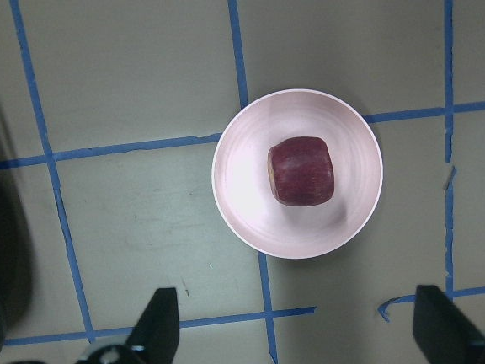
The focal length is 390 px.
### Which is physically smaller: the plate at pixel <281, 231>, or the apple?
The apple.

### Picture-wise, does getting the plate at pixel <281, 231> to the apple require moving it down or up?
Up.

